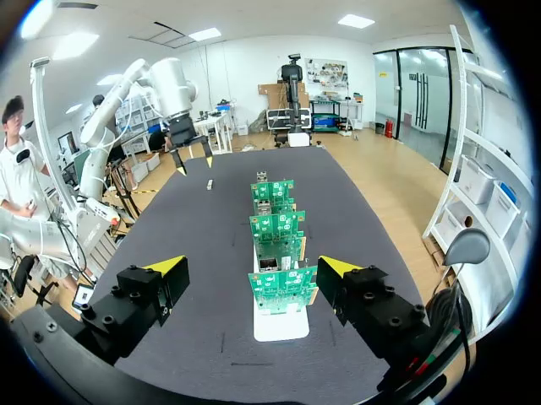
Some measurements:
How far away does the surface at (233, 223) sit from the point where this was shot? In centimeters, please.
42.2

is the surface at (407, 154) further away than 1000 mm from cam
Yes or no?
yes

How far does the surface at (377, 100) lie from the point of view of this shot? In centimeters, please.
341.9

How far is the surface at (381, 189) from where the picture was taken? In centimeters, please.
167.1

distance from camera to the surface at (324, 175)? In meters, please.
0.557

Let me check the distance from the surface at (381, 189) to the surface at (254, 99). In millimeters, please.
3324

